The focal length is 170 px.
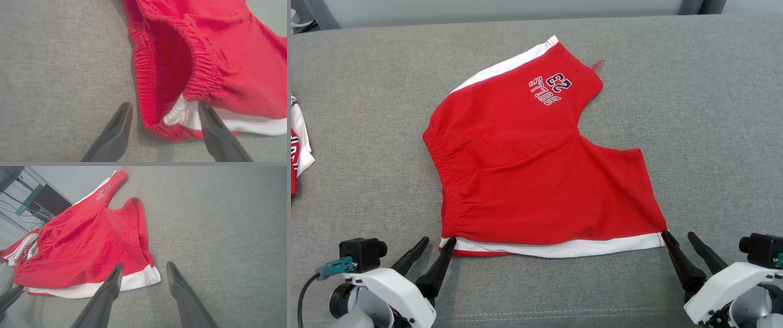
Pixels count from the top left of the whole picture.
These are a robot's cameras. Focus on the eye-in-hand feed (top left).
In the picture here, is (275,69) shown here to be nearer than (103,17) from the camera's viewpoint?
No

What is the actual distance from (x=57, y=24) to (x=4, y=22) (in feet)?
0.107

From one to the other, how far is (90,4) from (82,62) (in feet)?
0.202

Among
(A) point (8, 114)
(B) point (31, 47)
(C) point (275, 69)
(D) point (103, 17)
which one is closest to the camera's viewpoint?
(A) point (8, 114)

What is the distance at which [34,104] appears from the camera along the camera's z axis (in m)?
0.111

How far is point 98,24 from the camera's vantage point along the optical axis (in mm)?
154

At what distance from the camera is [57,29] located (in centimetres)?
13.8

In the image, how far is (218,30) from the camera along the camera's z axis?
7.75 inches

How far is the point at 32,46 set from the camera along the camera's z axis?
126 millimetres

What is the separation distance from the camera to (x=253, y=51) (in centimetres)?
21.2

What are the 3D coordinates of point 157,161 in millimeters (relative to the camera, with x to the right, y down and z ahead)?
(11, 62, 124)

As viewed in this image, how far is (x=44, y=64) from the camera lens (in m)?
0.123

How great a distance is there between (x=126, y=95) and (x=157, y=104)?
0.026 metres

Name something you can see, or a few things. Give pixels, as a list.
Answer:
- shorts (222, 49)

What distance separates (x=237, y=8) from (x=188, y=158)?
0.230m

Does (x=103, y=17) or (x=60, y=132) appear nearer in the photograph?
(x=60, y=132)

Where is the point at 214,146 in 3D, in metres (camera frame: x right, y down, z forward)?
(0.033, 0.030, 0.072)

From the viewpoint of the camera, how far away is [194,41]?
10.8 centimetres
